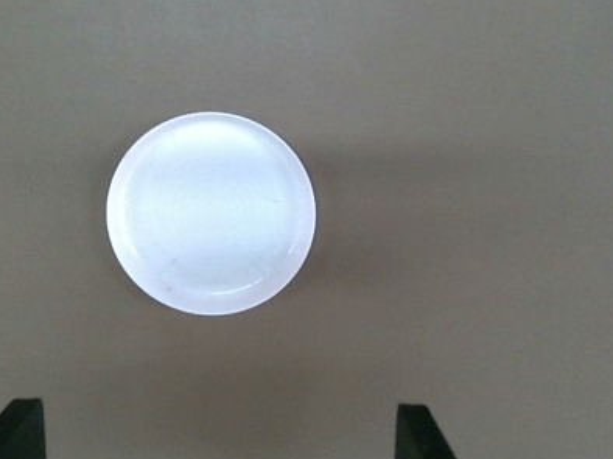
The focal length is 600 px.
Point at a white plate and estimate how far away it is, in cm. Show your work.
Location: (210, 204)
Endpoints: (138, 140), (284, 286)
Size in the image = √((284 − 138)² + (286 − 140)²) = 206 px
Real size ≈ 18.6 cm
Distance = focal length × real size ÷ size in the image = 600 × 18.6 ÷ 206 = 54.2 cm
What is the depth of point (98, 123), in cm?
53.4
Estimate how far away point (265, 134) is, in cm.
52.7
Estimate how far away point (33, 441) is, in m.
0.14
